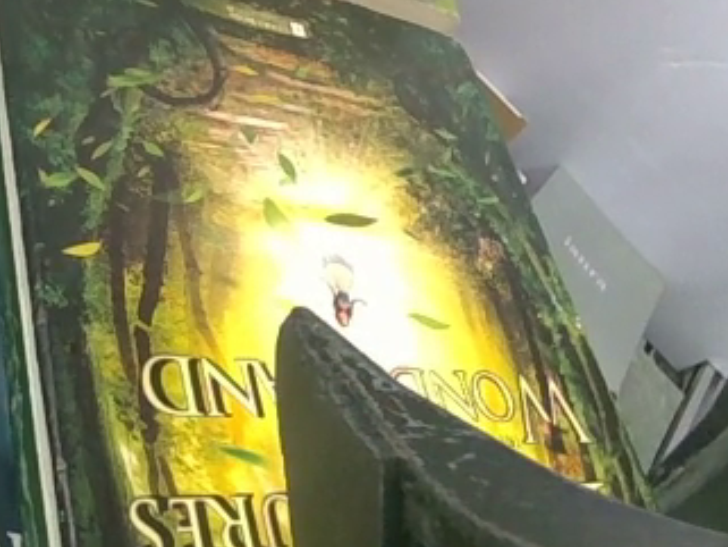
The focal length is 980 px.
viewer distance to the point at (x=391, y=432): 10 cm
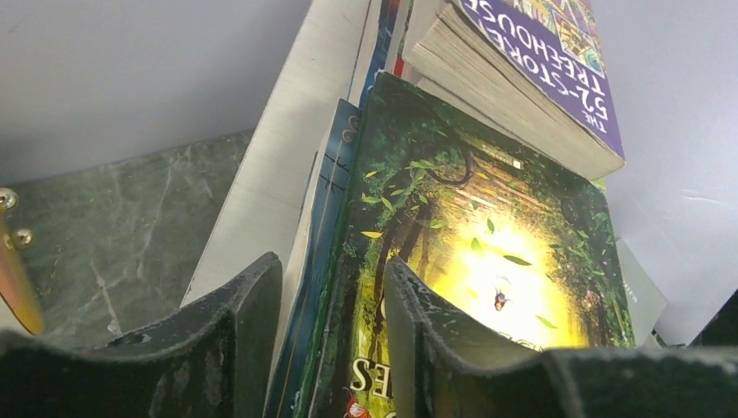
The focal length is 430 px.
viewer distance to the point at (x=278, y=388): 12 cm
